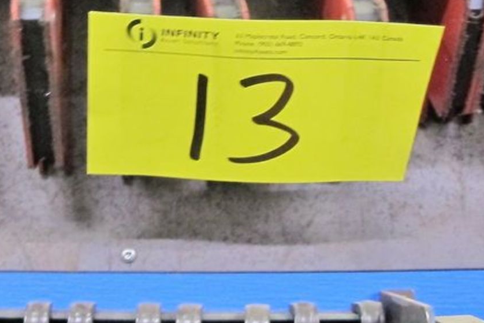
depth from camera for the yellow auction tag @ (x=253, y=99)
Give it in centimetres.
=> 47.4cm
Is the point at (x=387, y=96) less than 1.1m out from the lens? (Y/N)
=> Y
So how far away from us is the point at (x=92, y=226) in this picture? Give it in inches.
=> 21.1in
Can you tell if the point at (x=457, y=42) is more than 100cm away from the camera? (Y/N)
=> N
